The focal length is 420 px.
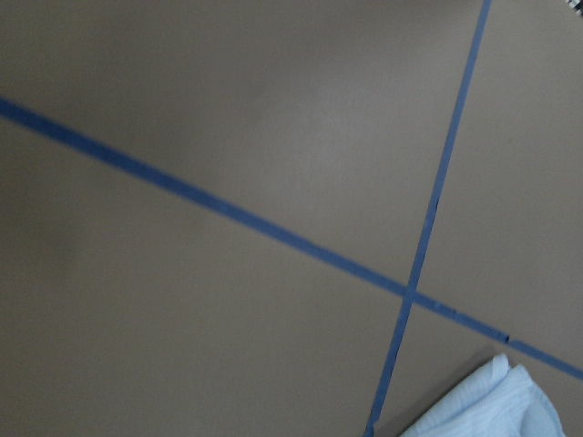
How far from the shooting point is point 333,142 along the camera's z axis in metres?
0.337

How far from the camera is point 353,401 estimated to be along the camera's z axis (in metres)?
0.311

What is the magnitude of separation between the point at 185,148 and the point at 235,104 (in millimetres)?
51

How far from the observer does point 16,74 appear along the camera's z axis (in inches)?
9.22

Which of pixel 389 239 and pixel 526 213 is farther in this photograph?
pixel 526 213

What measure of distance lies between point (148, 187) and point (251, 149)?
7.8cm

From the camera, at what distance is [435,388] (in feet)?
1.152

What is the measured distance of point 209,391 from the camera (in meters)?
0.261

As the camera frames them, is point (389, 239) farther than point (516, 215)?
No

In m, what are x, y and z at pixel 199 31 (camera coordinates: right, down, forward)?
(-0.064, -0.131, 0.292)

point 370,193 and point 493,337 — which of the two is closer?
point 370,193

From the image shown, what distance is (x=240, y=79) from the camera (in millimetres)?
303

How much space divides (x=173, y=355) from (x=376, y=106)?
0.838ft

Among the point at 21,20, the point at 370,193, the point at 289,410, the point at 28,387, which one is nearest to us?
the point at 28,387

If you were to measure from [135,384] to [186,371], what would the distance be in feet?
0.096

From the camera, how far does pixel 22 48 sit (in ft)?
0.778

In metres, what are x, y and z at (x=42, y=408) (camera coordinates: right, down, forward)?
(-0.129, 0.097, 0.218)

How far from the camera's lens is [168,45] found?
28.0 cm

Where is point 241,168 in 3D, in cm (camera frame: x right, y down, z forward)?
(-3.5, -3.6, 29.4)

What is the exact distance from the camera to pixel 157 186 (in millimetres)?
263

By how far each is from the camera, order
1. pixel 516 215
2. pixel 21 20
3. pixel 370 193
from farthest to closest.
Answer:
pixel 516 215 > pixel 370 193 > pixel 21 20

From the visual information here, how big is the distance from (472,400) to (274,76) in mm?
318

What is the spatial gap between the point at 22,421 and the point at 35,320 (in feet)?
0.167
